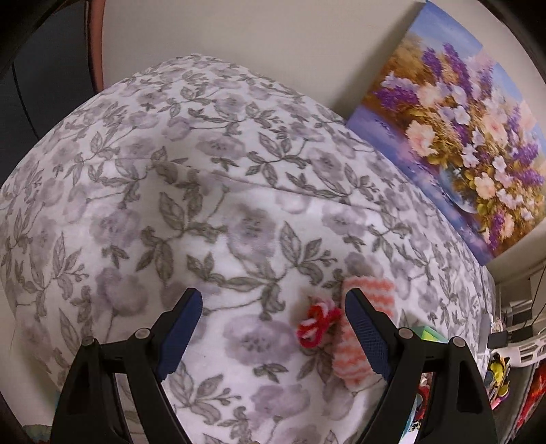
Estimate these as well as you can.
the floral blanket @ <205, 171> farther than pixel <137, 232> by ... 4.0 cm
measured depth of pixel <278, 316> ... 21.1 cm
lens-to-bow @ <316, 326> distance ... 19.5 cm
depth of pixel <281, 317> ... 21.2 cm
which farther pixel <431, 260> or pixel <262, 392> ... pixel <431, 260>
